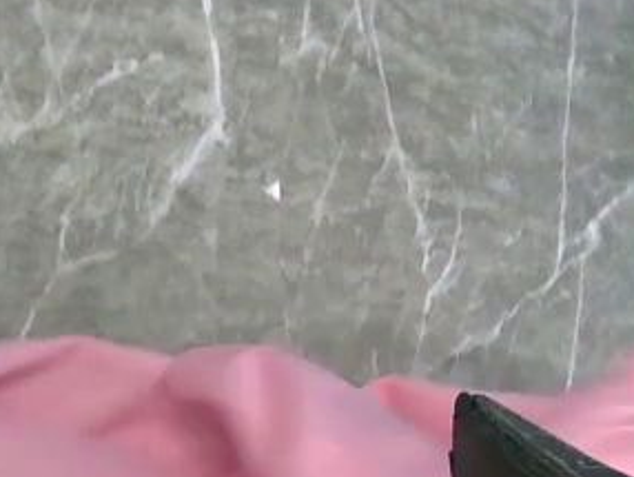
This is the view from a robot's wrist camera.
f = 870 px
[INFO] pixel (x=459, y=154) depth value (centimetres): 52.0
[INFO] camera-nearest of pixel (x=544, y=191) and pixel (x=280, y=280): pixel (x=280, y=280)
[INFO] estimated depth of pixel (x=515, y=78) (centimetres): 57.1
